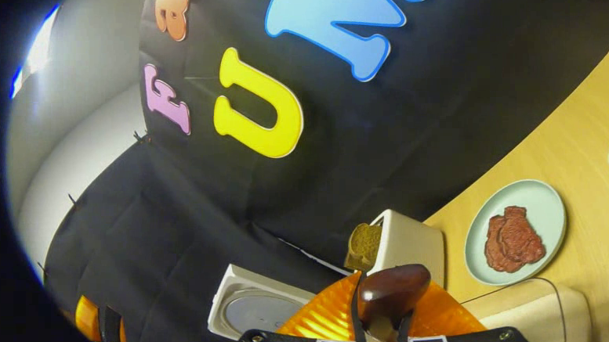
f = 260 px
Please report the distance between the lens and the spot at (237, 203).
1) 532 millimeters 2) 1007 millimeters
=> 2)
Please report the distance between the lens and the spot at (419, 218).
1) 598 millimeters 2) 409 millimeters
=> 1)
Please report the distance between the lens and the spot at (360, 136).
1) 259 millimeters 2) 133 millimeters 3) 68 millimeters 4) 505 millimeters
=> 4)
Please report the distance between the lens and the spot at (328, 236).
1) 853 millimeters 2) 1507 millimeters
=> 1)
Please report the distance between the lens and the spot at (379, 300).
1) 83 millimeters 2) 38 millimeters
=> 1)
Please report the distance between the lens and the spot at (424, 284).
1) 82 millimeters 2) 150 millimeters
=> 1)
